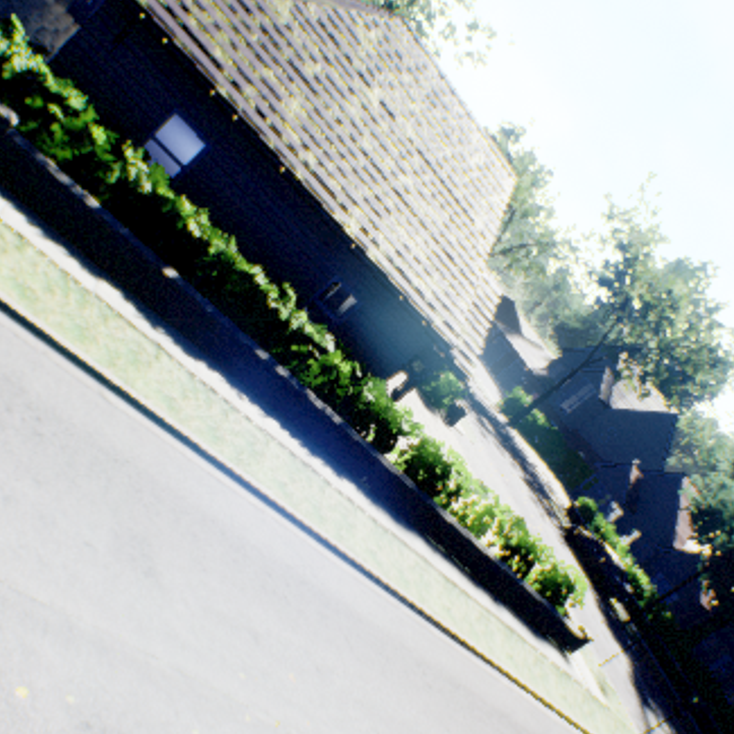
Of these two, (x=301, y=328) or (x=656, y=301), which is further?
(x=656, y=301)

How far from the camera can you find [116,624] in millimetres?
7456

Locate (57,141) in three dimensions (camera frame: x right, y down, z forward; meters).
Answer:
(-5.30, -3.83, 12.92)

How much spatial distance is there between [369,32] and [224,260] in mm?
8141

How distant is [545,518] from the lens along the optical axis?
37.6 m

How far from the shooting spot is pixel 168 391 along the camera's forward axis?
12.0m

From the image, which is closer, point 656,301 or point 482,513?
point 482,513

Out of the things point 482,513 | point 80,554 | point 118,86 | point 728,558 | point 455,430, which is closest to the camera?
point 80,554

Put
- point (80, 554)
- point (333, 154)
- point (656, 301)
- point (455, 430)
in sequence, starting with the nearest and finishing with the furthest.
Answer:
point (80, 554), point (333, 154), point (455, 430), point (656, 301)

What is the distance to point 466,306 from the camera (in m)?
19.7

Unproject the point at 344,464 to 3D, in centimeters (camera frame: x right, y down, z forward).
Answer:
(-49, 230, 1659)

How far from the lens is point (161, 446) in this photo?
425 inches

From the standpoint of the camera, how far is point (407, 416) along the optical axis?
58.4ft

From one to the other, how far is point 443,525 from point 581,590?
6081 mm

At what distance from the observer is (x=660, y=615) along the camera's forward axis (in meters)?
37.3

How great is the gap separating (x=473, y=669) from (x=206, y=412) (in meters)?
7.79

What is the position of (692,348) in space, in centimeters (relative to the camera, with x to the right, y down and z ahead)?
(2434, -116, 5354)

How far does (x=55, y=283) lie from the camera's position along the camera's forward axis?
11411 mm

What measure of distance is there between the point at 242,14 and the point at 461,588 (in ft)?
45.5

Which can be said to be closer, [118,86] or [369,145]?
[118,86]

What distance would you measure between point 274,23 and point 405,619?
42.6 ft

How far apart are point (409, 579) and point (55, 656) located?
9.43 m

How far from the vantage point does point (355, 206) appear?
680 inches
